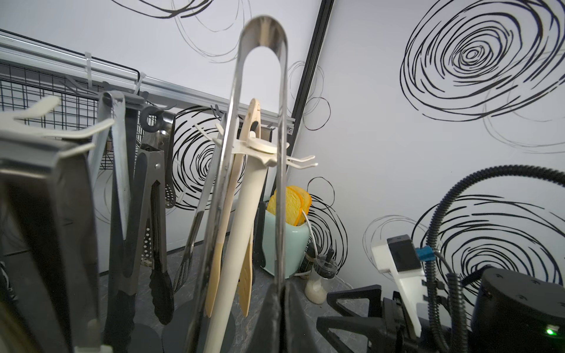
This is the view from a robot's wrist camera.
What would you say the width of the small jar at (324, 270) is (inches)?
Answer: Approximately 2.3 in.
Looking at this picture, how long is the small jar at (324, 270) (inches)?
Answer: Approximately 4.7 in.
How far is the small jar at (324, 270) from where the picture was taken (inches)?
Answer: Approximately 20.6 in.
